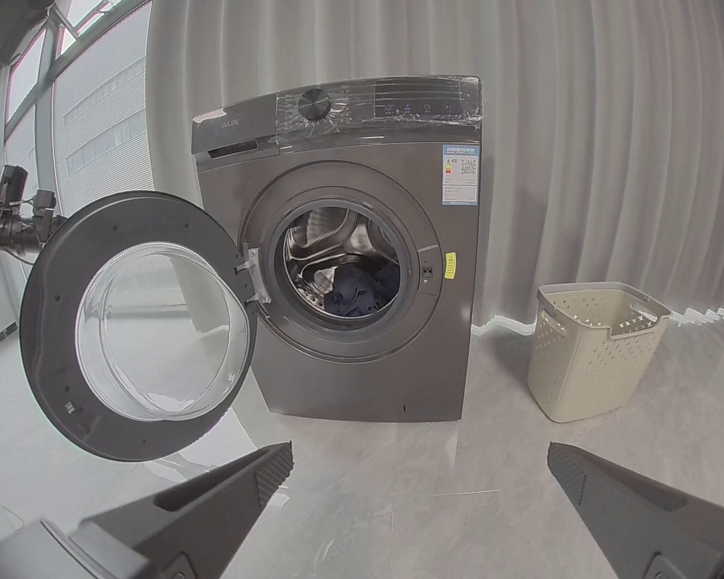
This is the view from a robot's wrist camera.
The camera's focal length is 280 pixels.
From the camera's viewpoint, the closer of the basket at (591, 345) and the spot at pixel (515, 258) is the basket at (591, 345).
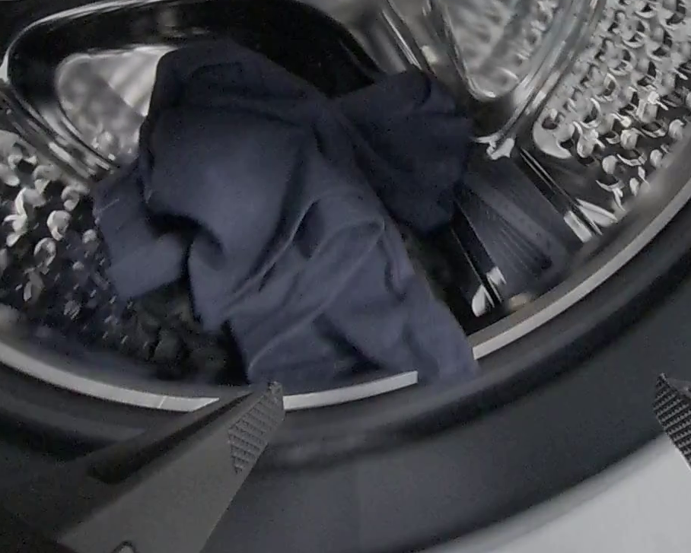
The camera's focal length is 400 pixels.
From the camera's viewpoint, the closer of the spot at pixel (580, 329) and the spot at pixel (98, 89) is the spot at pixel (580, 329).
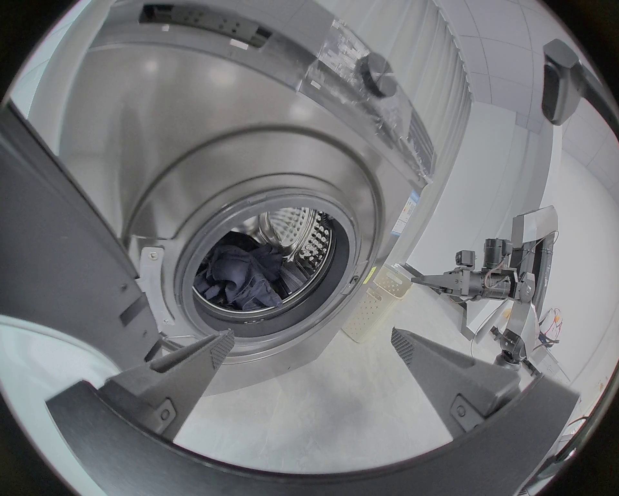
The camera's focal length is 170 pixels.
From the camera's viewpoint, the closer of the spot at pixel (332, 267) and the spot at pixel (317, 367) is the spot at pixel (332, 267).
